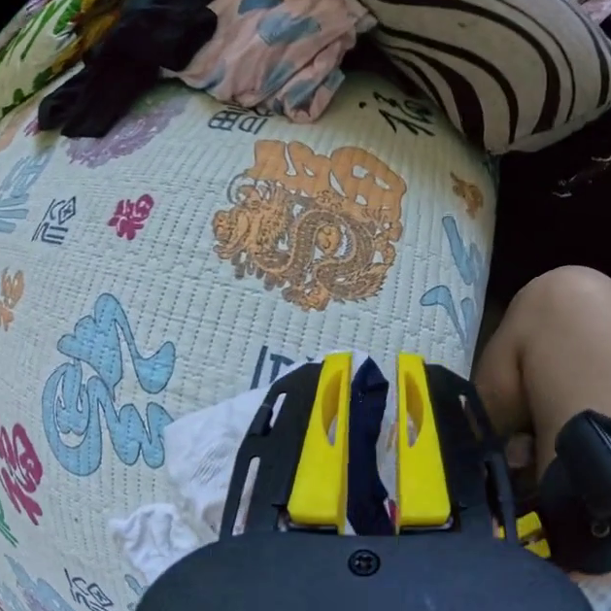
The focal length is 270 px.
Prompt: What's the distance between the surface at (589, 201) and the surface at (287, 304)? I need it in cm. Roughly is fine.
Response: 55 cm.

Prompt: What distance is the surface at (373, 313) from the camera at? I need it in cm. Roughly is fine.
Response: 27 cm.

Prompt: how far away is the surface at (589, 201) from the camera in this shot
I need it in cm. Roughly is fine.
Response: 30 cm.

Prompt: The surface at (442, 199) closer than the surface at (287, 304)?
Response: No.

